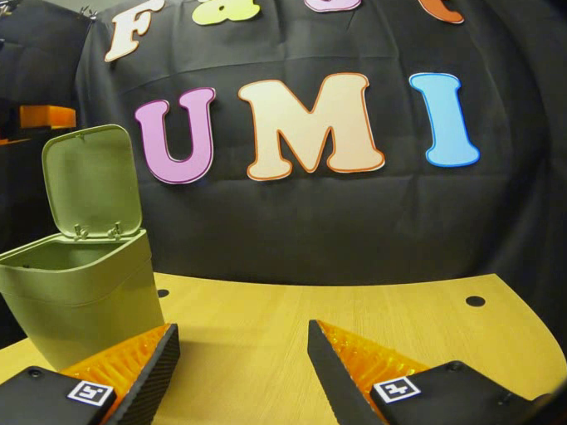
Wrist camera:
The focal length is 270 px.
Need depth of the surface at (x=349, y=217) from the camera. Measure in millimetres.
698mm
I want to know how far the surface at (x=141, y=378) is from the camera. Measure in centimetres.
8cm
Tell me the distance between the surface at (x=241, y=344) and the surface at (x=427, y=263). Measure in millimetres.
557mm
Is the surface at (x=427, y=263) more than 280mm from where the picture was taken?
yes
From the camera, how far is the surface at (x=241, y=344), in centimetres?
48cm
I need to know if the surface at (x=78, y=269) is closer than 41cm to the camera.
yes
